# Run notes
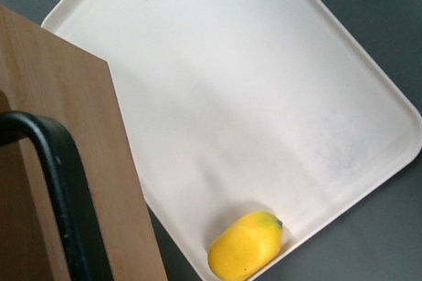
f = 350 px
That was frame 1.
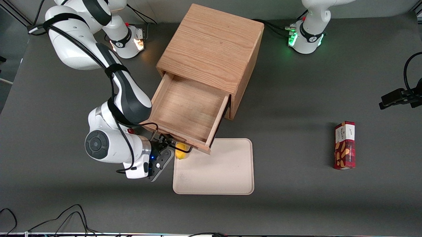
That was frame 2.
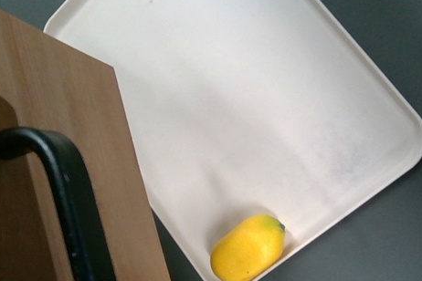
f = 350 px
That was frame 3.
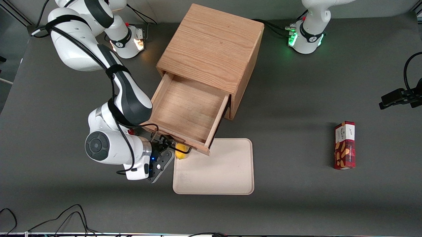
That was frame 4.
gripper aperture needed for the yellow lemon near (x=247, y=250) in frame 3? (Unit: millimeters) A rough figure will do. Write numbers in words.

forty-eight millimetres

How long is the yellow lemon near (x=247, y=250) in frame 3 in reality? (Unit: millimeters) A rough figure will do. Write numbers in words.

seventy-nine millimetres

